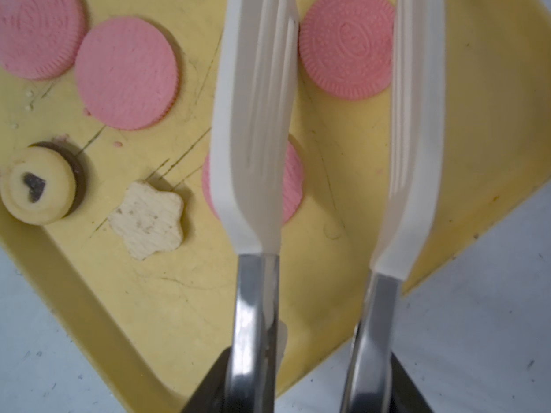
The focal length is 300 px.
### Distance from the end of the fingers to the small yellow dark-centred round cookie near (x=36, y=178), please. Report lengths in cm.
~12.8cm

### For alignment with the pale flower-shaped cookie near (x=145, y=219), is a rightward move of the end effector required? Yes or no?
no

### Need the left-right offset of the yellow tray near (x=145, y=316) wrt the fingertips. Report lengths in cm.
left by 7.3cm

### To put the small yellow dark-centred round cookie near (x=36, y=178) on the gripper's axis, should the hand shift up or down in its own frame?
up

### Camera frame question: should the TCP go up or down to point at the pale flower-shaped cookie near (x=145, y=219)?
up

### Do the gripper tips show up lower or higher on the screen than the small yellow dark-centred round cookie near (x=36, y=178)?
lower

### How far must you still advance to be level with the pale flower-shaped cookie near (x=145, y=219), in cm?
~4.2cm

